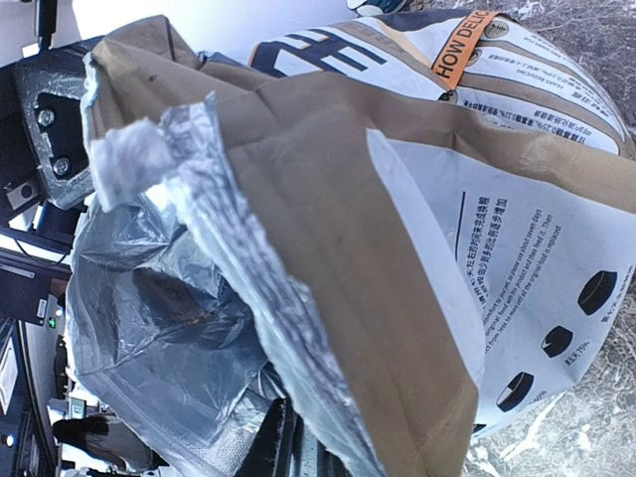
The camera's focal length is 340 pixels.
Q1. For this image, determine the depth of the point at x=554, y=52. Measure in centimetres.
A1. The depth is 10.1 centimetres.

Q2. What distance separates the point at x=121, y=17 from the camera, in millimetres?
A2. 465 millimetres or so.

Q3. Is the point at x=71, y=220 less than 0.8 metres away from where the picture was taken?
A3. Yes

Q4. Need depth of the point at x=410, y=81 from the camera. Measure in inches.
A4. The camera is 4.4 inches from the point at x=410, y=81.

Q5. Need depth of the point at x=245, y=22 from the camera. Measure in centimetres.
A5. Maybe 55.1 centimetres.

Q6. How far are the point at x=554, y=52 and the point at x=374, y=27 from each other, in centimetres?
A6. Roughly 8.1 centimetres in a straight line.

